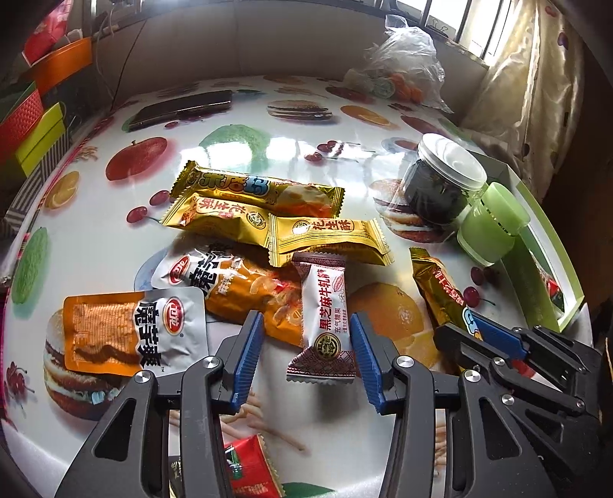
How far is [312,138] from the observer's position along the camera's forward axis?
243 millimetres

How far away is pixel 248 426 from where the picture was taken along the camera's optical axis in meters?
0.098

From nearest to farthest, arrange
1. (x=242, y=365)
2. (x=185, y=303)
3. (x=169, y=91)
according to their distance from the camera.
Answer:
(x=242, y=365) < (x=185, y=303) < (x=169, y=91)

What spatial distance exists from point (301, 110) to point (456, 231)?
254 mm

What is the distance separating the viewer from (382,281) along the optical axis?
154mm

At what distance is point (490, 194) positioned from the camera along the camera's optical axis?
0.142 meters

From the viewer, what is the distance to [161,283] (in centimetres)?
13.0

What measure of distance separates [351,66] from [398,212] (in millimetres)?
482

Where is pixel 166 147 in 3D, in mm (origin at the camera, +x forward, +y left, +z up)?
(213, 157, 125)

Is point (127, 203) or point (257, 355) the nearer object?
point (257, 355)

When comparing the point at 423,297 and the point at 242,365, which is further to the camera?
the point at 423,297

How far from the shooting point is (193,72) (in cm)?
35.6

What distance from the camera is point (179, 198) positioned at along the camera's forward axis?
15.1cm

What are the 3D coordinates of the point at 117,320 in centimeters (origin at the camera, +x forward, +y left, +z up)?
(10.7, 11.5, -3.9)

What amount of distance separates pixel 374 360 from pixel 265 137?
24.1cm

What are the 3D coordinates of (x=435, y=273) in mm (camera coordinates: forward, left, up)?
(132, -82, -10)

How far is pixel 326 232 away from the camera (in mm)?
145

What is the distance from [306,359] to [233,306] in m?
0.051

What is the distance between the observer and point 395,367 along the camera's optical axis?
0.074 m

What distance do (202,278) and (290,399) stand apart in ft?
0.279

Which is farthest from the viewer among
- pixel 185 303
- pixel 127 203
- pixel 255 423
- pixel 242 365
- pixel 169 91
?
pixel 169 91

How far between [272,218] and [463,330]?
0.462 feet

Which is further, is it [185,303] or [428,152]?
[428,152]
